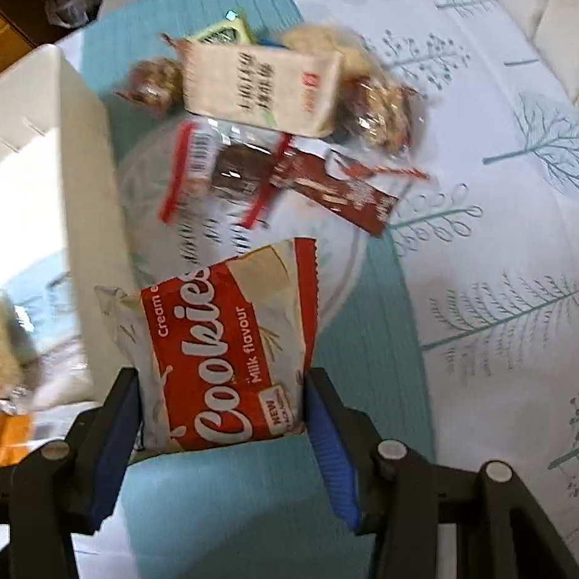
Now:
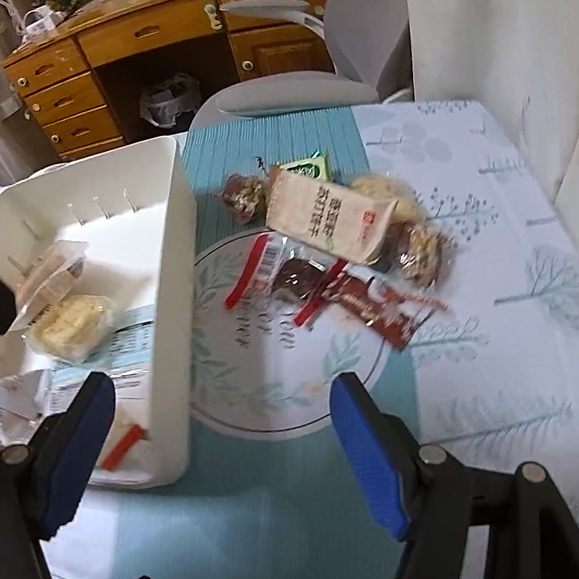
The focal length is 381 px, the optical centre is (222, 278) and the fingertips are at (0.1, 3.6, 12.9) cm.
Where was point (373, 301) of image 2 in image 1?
[335, 180]
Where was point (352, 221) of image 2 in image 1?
[291, 87]
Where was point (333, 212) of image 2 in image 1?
[264, 80]
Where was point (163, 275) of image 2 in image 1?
[70, 211]
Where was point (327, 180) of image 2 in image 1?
[250, 43]
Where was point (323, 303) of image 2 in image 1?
[275, 191]
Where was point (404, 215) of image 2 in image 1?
[355, 69]
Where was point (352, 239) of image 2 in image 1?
[295, 109]
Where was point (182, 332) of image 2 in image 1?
[116, 267]
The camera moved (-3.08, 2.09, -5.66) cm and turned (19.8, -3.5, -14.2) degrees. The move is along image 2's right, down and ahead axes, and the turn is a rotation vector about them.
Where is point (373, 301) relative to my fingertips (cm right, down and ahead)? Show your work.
Match in image 1: (335, 180)
Lens distortion: too large to triangulate
Estimated depth: about 29.2 cm
Right of the camera: about 12.2 cm
Down from the camera: about 1.9 cm
From the fingertips = (right, down, depth) - fingertips = (12.2, 1.9, 29.2) - (0.1, 3.6, 12.9) = (12.1, -1.7, 16.3) cm
Would the fingertips close on that exact spot? no
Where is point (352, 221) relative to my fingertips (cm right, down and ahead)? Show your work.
Match in image 1: (291, 87)
Lens distortion: too large to triangulate
Estimated depth: about 30.8 cm
Right of the camera: about 11.1 cm
Down from the camera: about -4.8 cm
From the fingertips = (right, down, depth) - fingertips = (11.1, -4.8, 30.8) - (0.1, 3.6, 12.9) = (11.0, -8.4, 17.9) cm
Would the fingertips close on that exact spot? no
